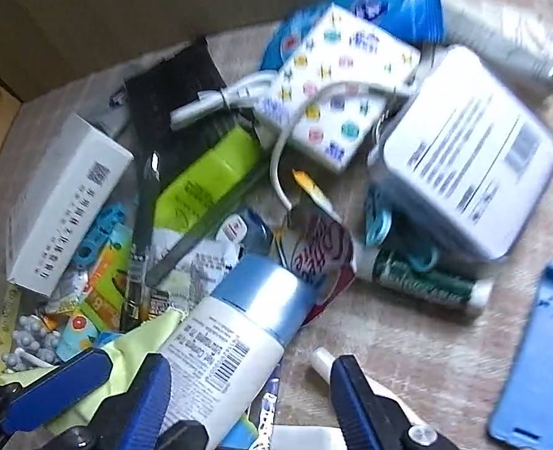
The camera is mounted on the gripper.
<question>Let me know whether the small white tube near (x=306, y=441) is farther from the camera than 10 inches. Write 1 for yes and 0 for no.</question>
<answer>0</answer>
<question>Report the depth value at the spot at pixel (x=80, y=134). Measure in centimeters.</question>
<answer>22.5</answer>
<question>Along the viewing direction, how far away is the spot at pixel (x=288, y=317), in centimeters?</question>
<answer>16.0</answer>
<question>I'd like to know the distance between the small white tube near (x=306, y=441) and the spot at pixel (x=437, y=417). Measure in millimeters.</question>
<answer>57</answer>
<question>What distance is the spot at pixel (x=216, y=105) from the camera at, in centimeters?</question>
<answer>22.0</answer>
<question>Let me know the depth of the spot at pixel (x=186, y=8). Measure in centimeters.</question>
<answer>27.0</answer>
